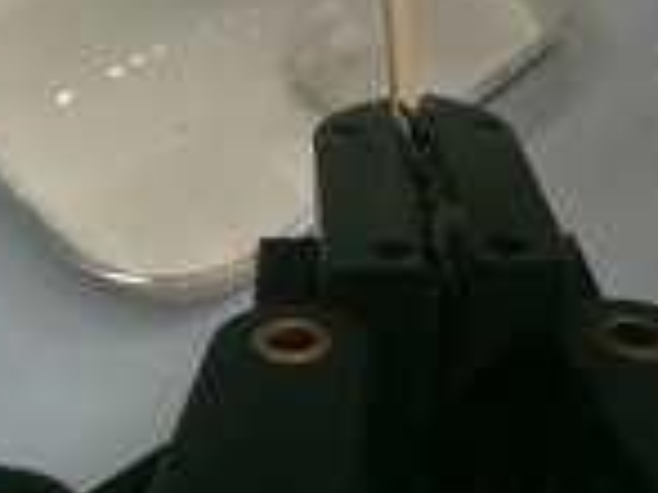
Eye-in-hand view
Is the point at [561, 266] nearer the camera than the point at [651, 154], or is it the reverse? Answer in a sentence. The point at [561, 266] is in front.
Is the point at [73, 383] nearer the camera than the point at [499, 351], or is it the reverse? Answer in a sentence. The point at [499, 351] is in front.
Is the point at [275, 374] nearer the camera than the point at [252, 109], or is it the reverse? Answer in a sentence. The point at [275, 374] is in front.
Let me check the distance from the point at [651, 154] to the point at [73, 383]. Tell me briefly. Around 5.6 inches.
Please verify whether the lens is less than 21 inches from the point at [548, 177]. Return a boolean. true
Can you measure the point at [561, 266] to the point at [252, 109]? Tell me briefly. About 6.5 inches, straight-line.
